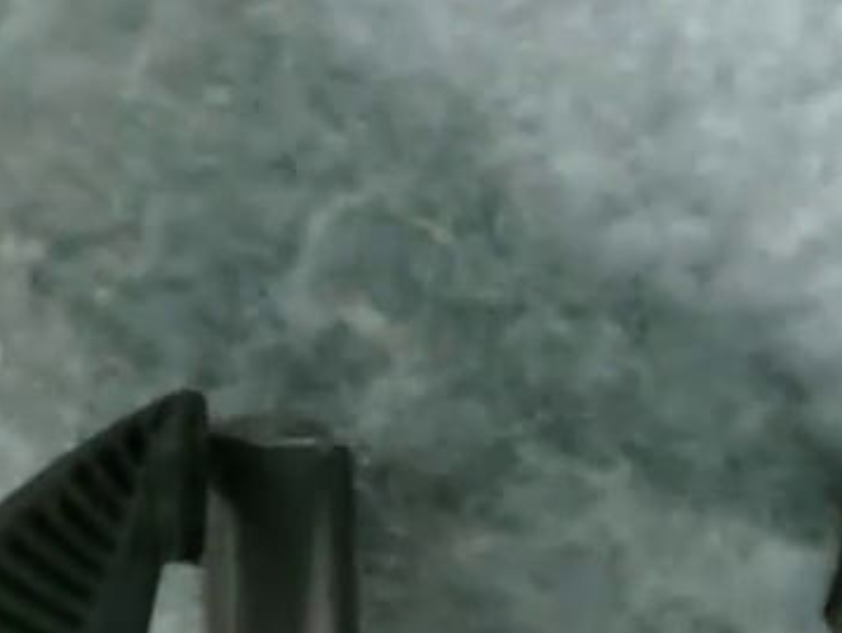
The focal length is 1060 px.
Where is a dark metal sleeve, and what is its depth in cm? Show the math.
Position in the image: (281, 582)
Edges: (206, 584), (357, 579)
Span in pixels = sqrt((357 - 206)^2 + (584 - 579)^2) = 151 px
Physical span: about 1.7 cm
Distance from the camera = focal length * physical span / span in pixels = 1060 * 1.7 / 151 = 11.9 cm
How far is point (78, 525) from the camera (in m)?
0.097
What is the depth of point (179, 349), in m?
0.135
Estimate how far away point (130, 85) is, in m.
0.135
